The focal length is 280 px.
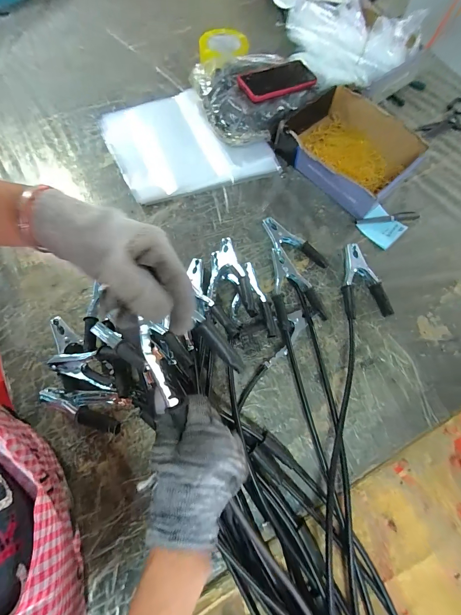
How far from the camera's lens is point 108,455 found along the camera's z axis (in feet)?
1.383

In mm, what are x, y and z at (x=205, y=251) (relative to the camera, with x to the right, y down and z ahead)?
(-49, -109, 543)

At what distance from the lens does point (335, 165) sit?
0.575m

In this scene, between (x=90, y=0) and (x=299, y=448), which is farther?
(x=90, y=0)

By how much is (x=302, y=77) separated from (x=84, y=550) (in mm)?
902

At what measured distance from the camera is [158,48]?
2.382ft

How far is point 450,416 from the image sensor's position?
0.461 m

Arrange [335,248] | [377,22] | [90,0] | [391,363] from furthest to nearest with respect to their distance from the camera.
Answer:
[90,0]
[377,22]
[335,248]
[391,363]

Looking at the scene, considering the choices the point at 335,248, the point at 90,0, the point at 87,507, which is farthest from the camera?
the point at 90,0

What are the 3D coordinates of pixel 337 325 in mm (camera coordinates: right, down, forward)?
(192, 32, 503)

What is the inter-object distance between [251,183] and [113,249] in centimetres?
45.9

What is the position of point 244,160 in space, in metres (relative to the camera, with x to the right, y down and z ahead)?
(0.031, -0.314, 0.600)

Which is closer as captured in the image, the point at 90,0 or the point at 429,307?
the point at 429,307

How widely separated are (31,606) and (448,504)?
0.526 meters

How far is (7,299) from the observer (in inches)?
19.66

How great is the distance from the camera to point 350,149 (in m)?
0.603

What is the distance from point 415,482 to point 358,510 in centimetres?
9.9

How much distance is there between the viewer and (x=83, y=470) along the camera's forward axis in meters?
0.415

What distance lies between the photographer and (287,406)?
0.457 meters

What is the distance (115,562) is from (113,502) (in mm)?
72

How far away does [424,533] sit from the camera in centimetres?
41.2

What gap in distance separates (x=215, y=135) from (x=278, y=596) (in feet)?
2.550

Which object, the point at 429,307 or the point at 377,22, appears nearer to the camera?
the point at 429,307
